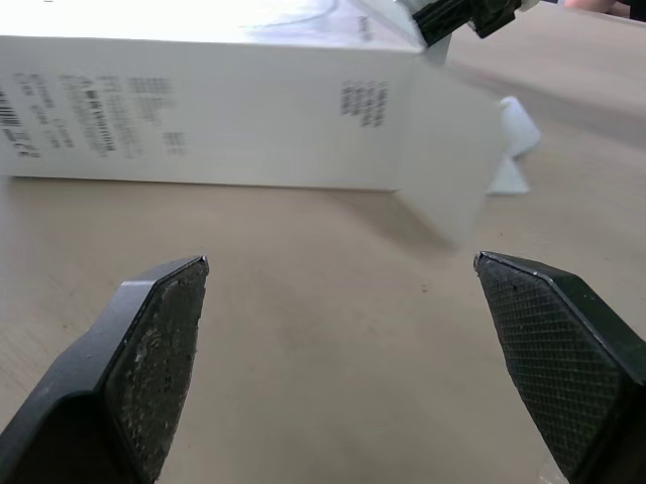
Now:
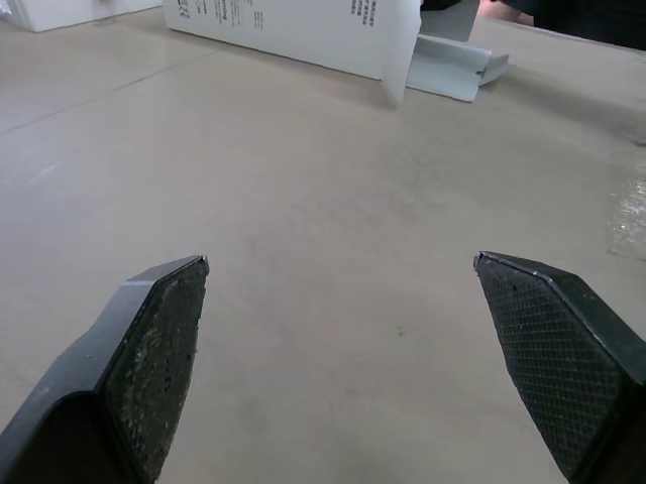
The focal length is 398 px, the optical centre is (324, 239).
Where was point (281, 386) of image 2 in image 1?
[313, 317]
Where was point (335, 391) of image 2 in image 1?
[359, 327]
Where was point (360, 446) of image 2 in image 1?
[373, 368]
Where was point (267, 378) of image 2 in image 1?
[303, 310]
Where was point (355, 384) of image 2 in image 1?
[377, 324]
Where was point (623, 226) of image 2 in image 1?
out of view
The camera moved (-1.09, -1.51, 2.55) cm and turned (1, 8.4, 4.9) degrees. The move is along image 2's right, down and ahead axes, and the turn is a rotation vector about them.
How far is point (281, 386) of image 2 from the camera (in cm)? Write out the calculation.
In image 1: (313, 317)
Lens distortion: small
With the camera's turn undone = (313, 317) rotated by (-1, -8.4, -4.9) degrees = (261, 329)
Shift in y = 329 - 386 = -57 px
Pixels from centre = 329 - 239 = 90 px
Depth = (focal length * move down - pixels from centre * move ahead) / shift = (398 * (-1.51) - 90 * 2.55) / (-57) = (-600.98 - 229.5) / (-57) = -830.48 / (-57) = 14.6 cm
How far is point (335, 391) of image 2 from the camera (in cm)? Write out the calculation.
In image 1: (359, 327)
Lens distortion: small
With the camera's turn undone = (359, 327) rotated by (-1, -8.4, -4.9) degrees = (308, 333)
Shift in y = 333 - 391 = -58 px
Pixels from centre = 333 - 239 = 94 px
Depth = (focal length * move down - pixels from centre * move ahead) / shift = (398 * (-1.51) - 94 * 2.55) / (-58) = (-600.98 - 239.7) / (-58) = -840.68 / (-58) = 14.5 cm
